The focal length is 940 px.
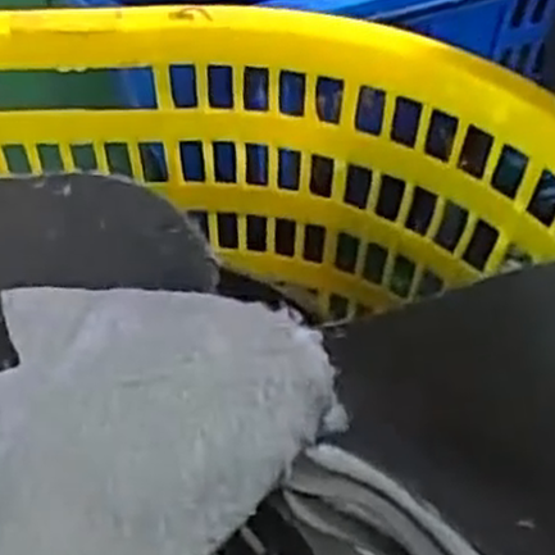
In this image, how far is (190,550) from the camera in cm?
32.6

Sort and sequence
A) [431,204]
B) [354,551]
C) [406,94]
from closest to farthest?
[354,551] → [406,94] → [431,204]

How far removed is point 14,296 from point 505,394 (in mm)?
246

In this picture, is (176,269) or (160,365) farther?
(176,269)

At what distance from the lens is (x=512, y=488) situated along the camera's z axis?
15.72 inches

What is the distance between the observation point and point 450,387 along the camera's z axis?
43.9 cm

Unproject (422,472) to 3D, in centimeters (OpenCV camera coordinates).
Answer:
(6.1, 8.3, 40.9)

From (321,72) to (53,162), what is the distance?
17.0cm

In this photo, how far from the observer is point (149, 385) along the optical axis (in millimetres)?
404

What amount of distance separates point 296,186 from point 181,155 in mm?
71

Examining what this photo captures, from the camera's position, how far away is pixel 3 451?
39.4cm

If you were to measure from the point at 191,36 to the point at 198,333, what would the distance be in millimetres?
162

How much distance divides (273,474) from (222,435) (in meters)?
0.029

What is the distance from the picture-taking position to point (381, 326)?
46.0cm

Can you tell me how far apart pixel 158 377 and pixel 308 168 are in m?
0.192

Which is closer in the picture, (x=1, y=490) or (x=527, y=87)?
(x=1, y=490)

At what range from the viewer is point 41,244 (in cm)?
50.3

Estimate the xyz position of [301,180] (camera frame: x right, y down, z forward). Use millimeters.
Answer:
(14, -57, 556)

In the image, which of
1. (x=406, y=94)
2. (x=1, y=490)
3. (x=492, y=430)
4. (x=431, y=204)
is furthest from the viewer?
(x=431, y=204)

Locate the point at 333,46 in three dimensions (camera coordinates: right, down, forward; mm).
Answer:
(28, -117, 478)

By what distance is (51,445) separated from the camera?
0.390 meters

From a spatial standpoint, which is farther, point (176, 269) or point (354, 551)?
point (176, 269)

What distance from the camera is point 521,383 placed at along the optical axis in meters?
0.432
